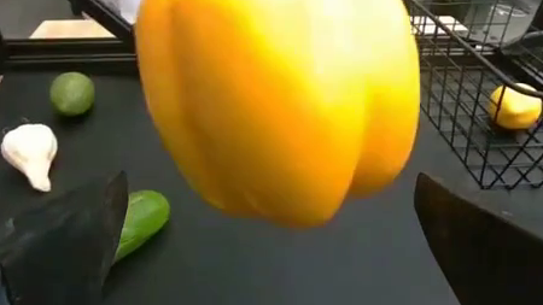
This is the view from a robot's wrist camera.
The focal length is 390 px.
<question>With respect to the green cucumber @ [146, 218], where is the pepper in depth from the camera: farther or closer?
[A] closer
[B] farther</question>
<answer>[A]</answer>
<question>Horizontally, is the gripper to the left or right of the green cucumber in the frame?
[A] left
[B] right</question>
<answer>[B]</answer>
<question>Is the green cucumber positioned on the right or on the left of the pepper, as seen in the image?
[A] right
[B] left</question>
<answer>[B]</answer>
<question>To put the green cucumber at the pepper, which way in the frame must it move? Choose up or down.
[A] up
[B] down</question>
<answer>[A]</answer>
